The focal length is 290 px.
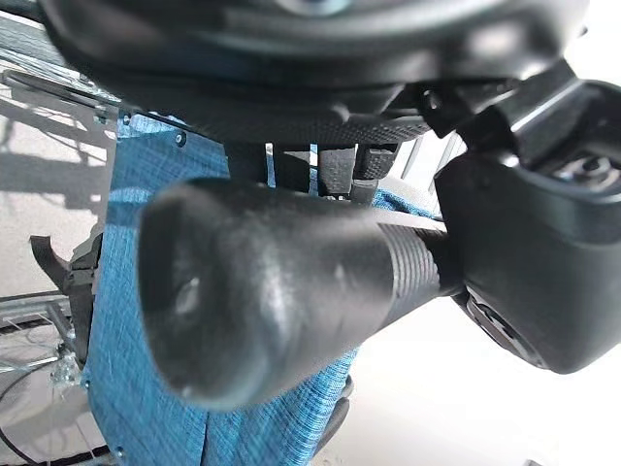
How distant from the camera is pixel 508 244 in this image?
0.078m

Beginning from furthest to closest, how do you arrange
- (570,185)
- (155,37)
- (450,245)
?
(450,245) > (570,185) > (155,37)

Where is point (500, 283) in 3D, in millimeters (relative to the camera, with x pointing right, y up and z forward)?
(51, -12, 86)

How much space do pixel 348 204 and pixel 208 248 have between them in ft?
0.146

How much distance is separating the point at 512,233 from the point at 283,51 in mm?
68

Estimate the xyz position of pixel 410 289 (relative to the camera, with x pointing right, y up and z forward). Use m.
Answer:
(0.025, -0.013, 0.084)

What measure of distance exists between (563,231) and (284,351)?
2.60 inches

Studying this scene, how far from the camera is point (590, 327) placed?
0.238 ft

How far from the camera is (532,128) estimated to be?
64mm

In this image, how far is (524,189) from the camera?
0.068 m

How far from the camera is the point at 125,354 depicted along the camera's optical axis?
331 millimetres

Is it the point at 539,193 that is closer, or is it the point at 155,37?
the point at 155,37

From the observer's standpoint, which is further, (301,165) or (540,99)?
(301,165)

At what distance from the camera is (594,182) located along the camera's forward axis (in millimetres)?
63

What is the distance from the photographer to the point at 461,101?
0.201 ft

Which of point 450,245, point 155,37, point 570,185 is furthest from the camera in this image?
point 450,245

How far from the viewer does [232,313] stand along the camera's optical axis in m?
0.050

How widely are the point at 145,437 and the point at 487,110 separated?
412mm

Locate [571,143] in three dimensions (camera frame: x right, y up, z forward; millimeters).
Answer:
(56, 23, 67)

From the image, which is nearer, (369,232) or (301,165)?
(369,232)

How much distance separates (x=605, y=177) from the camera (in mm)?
63

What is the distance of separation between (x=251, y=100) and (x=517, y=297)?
0.278 feet

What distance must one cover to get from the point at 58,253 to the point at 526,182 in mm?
856
